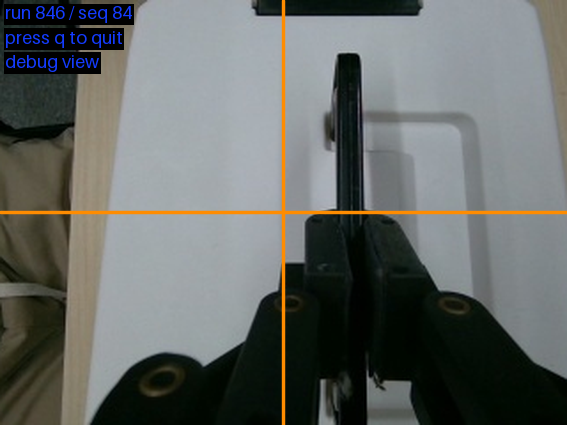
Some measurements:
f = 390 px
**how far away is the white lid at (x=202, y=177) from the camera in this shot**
17.5cm

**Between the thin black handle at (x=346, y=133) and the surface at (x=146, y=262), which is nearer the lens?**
The thin black handle at (x=346, y=133)

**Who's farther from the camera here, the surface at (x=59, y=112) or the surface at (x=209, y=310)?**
The surface at (x=59, y=112)

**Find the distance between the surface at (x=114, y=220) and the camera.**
17.0cm

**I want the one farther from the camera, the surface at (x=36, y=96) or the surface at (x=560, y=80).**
The surface at (x=36, y=96)

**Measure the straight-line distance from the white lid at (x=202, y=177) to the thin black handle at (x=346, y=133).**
8.4cm

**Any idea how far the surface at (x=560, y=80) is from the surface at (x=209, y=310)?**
32.3cm

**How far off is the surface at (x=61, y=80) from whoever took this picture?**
107.9cm

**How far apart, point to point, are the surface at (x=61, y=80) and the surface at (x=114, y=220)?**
111.1cm

